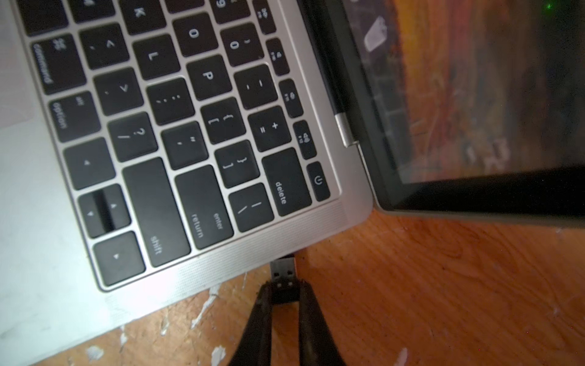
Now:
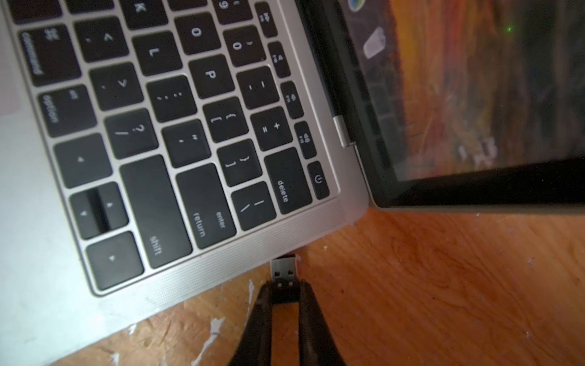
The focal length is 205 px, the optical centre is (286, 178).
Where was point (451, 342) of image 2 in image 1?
[464, 315]
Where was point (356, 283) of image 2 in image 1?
[356, 250]
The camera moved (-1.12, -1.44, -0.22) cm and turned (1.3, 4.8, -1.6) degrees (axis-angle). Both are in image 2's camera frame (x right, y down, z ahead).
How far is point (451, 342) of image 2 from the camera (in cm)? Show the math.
Match in image 1: (464, 315)
Lens distortion: small, but non-square pixels can throw off triangulation
Depth by eye ~ 11.9 cm
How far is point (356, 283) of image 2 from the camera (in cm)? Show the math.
Match in image 1: (356, 250)
Lens distortion: small, but non-square pixels can throw off triangulation
Depth by eye ~ 10.9 cm
